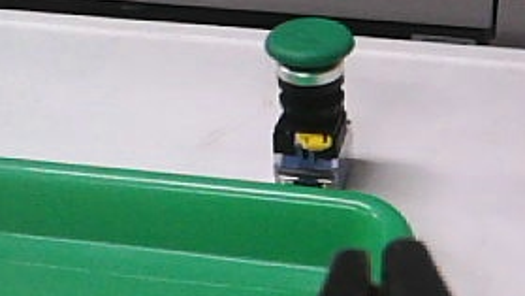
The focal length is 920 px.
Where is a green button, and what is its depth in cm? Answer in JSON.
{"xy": [311, 42], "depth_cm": 39.4}
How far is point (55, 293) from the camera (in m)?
0.369
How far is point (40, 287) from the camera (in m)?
0.372
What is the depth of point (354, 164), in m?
0.447
